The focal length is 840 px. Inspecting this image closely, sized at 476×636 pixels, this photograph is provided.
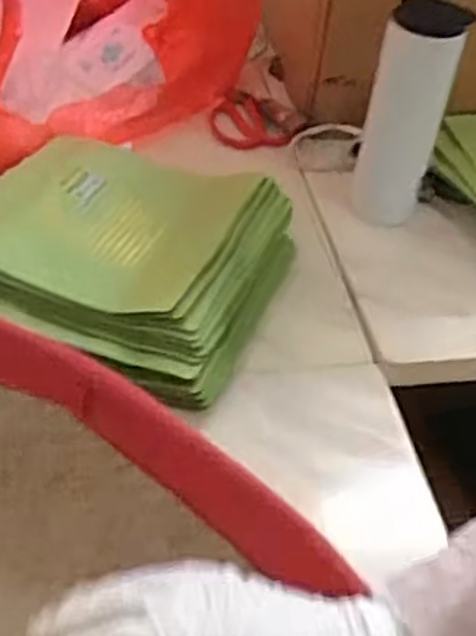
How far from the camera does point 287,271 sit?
0.783m

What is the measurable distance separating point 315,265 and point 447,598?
474 millimetres

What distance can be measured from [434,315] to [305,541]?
350mm

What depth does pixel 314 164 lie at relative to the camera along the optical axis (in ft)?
3.075

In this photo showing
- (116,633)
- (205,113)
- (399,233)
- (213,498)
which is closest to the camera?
(116,633)

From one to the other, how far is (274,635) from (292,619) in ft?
0.048

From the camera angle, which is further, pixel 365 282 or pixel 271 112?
pixel 271 112

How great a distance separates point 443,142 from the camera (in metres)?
0.865

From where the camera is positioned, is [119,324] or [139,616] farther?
[119,324]

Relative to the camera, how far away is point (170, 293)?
0.732 meters

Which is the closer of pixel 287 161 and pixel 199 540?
pixel 199 540

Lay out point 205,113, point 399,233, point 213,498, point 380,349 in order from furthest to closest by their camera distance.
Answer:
1. point 205,113
2. point 399,233
3. point 380,349
4. point 213,498

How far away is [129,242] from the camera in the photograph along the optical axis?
764mm

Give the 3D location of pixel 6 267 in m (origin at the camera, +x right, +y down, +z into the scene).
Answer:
(-0.192, -0.042, 0.690)

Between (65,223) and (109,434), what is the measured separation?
0.281m

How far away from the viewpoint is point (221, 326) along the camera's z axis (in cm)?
67.6

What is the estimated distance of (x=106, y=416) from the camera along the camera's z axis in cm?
52.5

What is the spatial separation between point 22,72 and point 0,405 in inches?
17.72

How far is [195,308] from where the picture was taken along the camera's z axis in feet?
2.183

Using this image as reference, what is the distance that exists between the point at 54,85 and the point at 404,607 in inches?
27.32

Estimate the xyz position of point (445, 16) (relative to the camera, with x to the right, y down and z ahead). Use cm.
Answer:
(18.3, -26.4, 73.1)

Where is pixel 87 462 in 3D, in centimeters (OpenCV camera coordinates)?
(-9.5, 9.0, 53.5)

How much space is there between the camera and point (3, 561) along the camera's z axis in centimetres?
54.0
